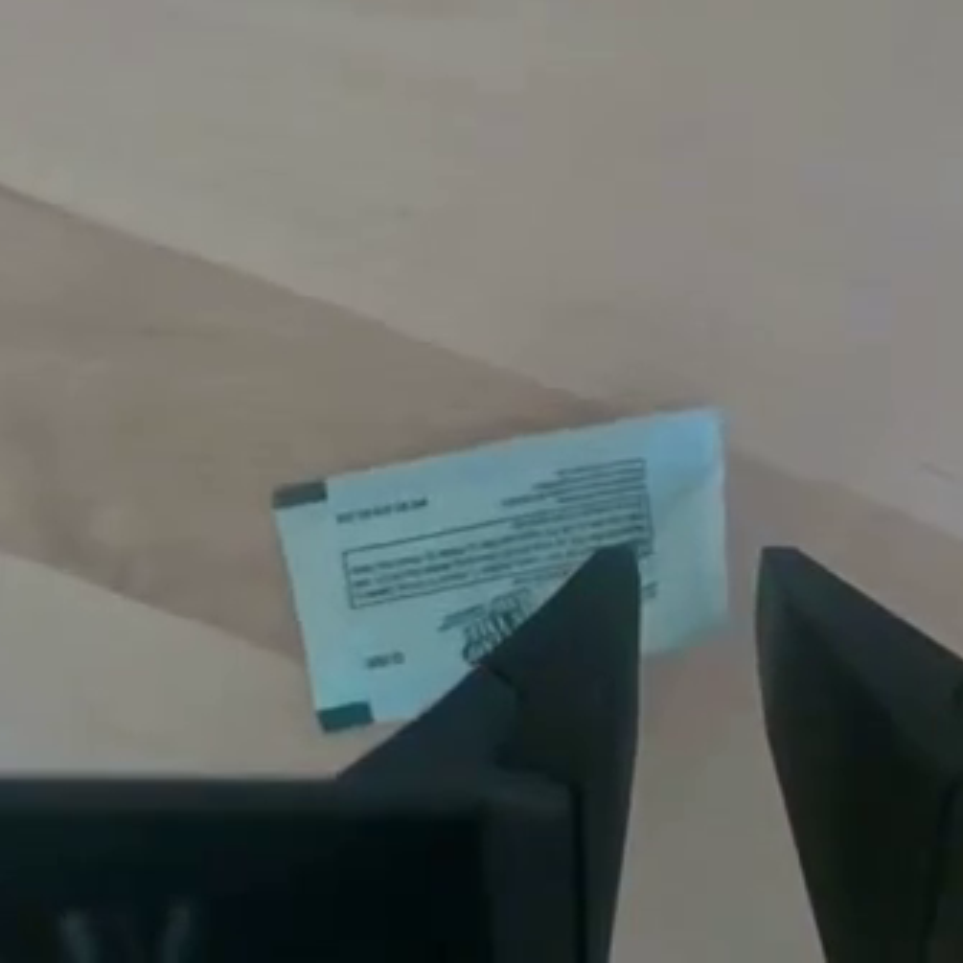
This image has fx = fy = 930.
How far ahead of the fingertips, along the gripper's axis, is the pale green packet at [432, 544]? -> Close to 1.3cm.
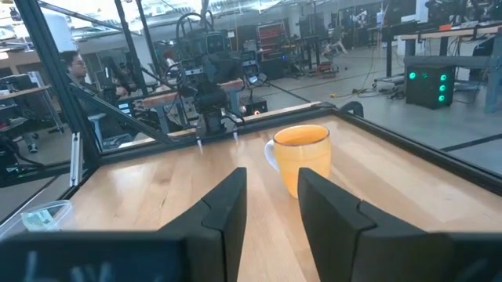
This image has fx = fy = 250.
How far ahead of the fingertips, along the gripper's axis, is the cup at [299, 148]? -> Close to 24.1cm.
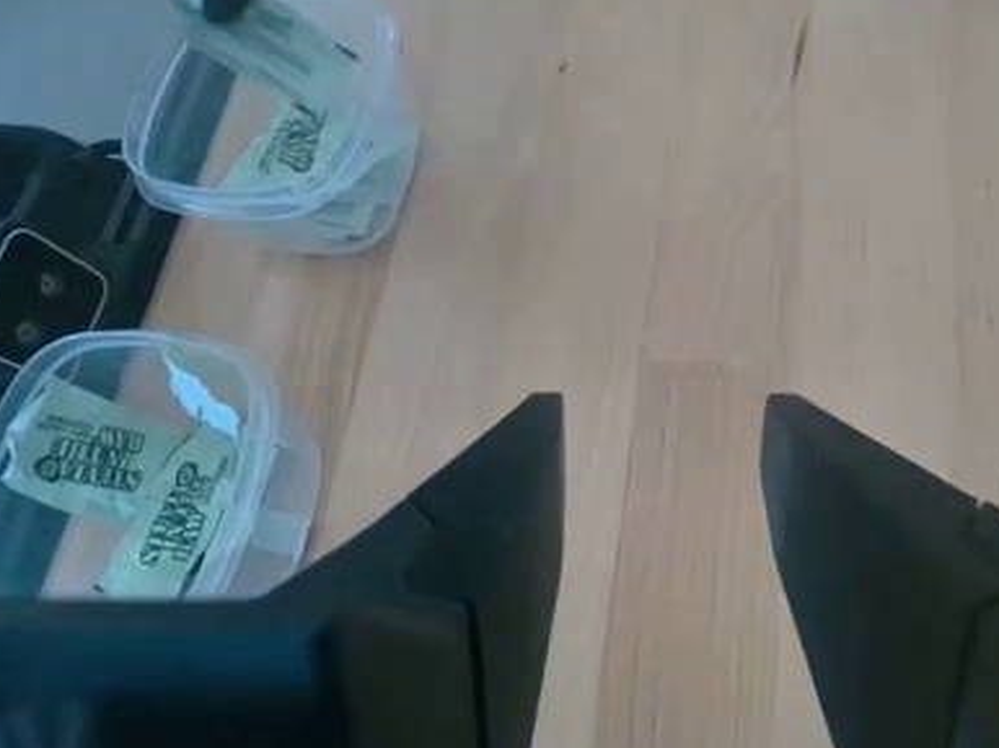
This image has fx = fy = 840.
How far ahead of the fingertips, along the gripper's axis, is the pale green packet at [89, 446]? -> Close to 11.7cm.
